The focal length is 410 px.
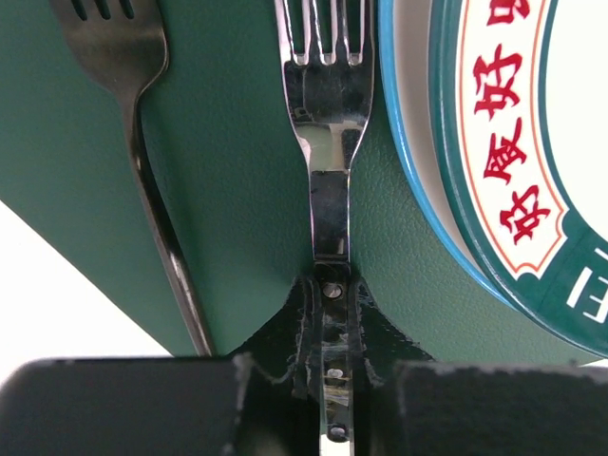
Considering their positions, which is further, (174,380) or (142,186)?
(142,186)

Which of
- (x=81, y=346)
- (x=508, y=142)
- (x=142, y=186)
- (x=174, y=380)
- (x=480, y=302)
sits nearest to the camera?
(x=174, y=380)

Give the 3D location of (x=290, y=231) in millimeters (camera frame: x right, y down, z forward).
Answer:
(-4, 1, 143)

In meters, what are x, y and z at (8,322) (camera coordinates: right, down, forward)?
(-0.128, 0.041, 0.189)

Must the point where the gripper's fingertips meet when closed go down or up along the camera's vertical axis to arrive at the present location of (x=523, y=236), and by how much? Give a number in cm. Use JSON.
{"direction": "up", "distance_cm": 1.8}

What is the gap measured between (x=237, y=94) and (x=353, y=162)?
3.9 cm

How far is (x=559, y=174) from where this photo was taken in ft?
0.331

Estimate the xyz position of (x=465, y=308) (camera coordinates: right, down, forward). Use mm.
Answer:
(62, 31, 154)

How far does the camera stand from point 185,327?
0.177 metres

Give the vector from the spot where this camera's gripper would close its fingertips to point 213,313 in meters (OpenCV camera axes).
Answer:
(-0.049, 0.015, 0.022)

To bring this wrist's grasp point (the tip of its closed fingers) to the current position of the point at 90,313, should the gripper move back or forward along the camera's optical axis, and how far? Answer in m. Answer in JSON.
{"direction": "forward", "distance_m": 0.031}

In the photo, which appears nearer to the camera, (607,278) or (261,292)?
(607,278)

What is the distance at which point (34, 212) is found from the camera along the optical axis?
5.97 inches

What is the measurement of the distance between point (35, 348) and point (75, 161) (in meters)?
0.109

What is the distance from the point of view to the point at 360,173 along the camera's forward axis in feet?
0.419

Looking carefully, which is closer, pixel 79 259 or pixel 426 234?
pixel 426 234

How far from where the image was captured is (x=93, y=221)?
15.1 centimetres

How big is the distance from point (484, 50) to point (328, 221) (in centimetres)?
6.8

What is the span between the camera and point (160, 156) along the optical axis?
0.133 meters

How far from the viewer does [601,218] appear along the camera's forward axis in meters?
0.107

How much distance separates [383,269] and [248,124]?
0.223 feet

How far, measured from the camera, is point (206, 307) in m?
0.169

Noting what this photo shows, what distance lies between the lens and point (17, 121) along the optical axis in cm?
13.2

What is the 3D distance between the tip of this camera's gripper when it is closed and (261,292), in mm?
31

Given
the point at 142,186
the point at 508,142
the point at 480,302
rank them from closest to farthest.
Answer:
the point at 508,142
the point at 142,186
the point at 480,302

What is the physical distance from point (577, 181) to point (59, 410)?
0.117 meters

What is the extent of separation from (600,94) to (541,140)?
1.7 centimetres
